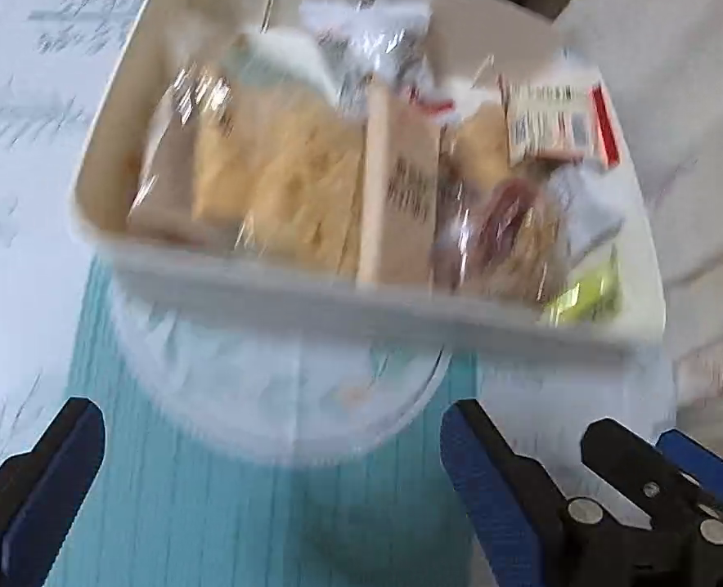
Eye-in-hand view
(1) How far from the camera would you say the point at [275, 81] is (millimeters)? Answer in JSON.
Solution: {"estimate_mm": 253}
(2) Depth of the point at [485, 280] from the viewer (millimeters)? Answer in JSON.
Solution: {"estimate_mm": 276}
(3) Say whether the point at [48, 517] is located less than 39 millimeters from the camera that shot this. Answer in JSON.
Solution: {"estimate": false}
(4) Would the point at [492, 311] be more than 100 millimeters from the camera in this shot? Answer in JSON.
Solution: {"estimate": true}
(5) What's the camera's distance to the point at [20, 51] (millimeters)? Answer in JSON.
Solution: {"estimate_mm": 272}
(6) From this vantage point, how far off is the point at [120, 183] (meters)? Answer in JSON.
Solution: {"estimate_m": 0.198}
